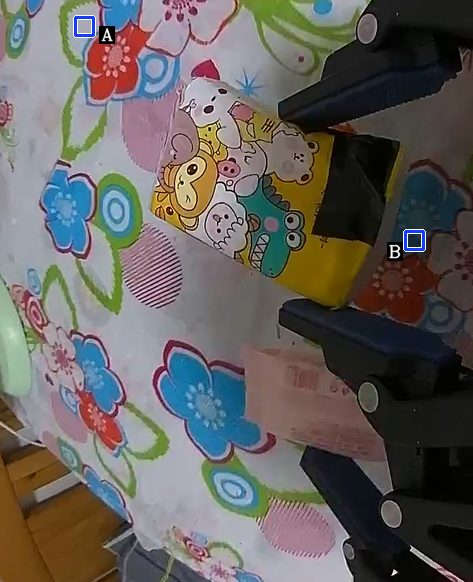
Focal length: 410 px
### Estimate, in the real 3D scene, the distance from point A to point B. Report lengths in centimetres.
It comes to 25.5 centimetres.

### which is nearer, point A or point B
Point B, it seems.

